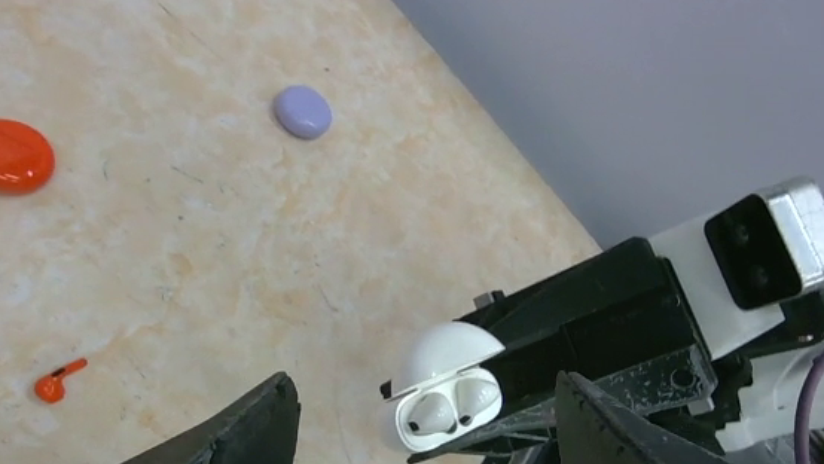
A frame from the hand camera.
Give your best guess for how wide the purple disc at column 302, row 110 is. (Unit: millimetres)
about 49 millimetres
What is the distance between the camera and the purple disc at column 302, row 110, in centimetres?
about 50.6 centimetres
